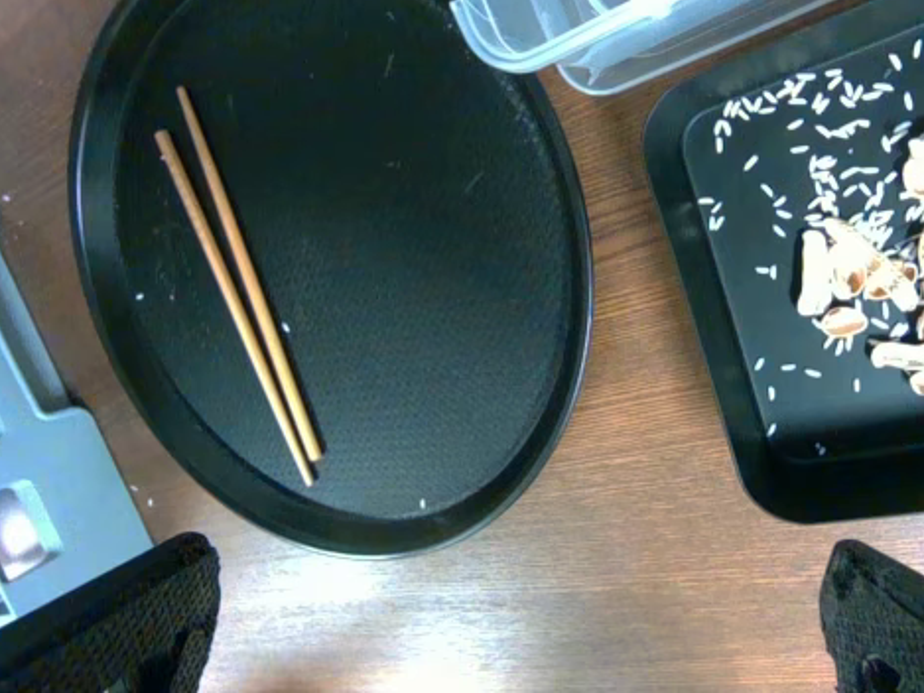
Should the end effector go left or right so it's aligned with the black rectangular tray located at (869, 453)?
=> right
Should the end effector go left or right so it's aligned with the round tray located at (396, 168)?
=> left
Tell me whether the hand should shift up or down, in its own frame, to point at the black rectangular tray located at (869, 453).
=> down
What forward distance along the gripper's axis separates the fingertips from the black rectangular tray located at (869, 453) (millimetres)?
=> ~166 millimetres
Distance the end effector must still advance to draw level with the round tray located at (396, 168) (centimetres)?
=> ~27.4 centimetres
